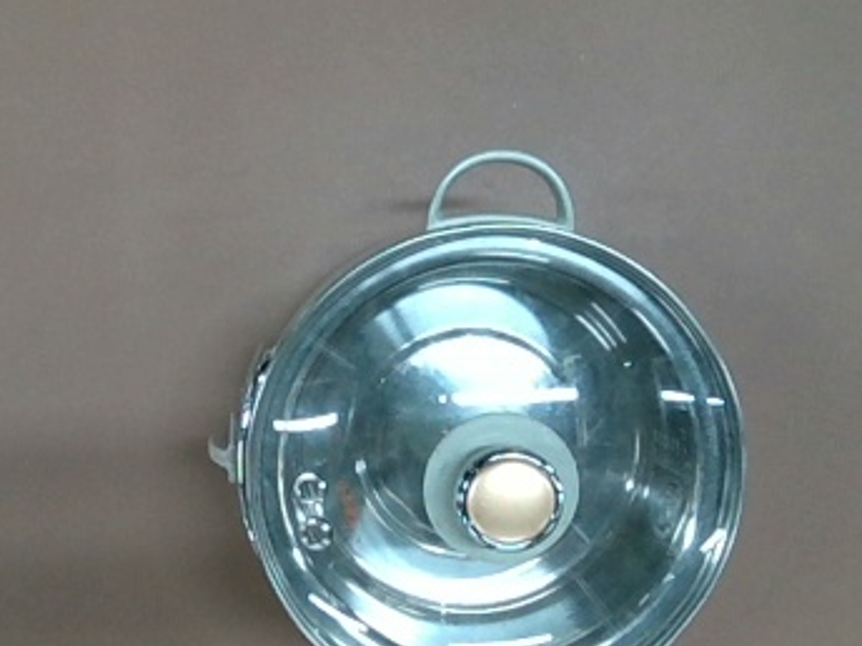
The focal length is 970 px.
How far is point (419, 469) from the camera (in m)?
0.556
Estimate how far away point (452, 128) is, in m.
0.580
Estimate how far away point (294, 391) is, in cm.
48.3
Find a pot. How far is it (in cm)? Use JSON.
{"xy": [482, 456], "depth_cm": 42.0}
